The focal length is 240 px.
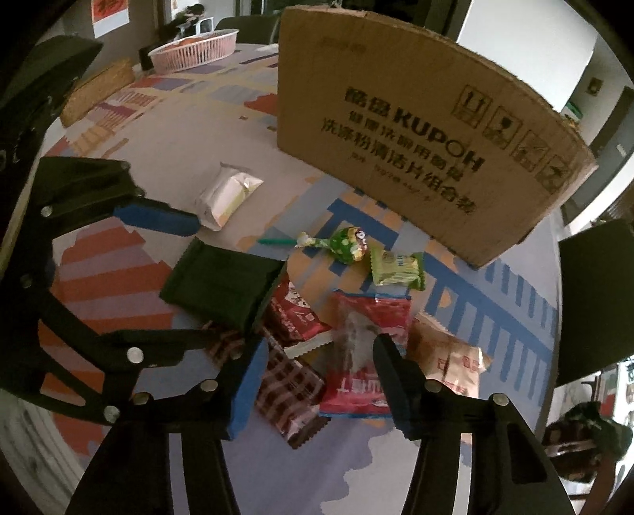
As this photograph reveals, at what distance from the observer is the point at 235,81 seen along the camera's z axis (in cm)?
31.9

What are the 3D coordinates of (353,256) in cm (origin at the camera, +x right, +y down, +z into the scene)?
(2.2, -1.1, 16.2)

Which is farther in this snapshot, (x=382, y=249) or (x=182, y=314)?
(x=382, y=249)

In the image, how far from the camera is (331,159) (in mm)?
198

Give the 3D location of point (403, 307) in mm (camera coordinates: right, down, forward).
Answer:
(56, 23, 156)

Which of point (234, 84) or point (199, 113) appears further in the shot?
point (234, 84)

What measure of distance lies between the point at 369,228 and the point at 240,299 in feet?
0.385

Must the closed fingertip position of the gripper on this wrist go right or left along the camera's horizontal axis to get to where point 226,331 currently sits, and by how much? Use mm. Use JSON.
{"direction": "left", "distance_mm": 58}

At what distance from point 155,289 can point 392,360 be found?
0.164m

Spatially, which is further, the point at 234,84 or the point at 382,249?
the point at 234,84

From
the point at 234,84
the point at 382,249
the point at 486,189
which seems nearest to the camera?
the point at 486,189

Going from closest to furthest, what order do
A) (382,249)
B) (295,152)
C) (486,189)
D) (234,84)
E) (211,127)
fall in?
1. (486,189)
2. (382,249)
3. (295,152)
4. (211,127)
5. (234,84)

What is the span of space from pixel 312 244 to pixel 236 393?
0.393 feet

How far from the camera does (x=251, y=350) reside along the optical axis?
0.094 m

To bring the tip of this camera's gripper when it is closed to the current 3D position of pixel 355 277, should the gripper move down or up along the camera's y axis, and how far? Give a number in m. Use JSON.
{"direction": "up", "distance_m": 0.033}

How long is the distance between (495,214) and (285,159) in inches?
7.60

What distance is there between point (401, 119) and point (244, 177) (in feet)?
0.401

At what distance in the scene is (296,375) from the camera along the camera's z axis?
13.2cm

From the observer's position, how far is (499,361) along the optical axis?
154 mm

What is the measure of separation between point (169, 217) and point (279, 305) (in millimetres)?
87

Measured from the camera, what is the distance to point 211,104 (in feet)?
0.890

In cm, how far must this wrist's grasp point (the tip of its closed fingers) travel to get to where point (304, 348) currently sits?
1.3

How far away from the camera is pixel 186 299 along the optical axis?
0.140 m

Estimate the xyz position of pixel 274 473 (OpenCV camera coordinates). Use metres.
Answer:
(-0.028, 0.122, 0.109)

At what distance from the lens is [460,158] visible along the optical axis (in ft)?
0.410

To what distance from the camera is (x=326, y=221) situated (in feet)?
0.631

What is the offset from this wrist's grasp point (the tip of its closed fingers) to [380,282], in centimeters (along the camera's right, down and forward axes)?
(4.0, -3.0, 3.5)
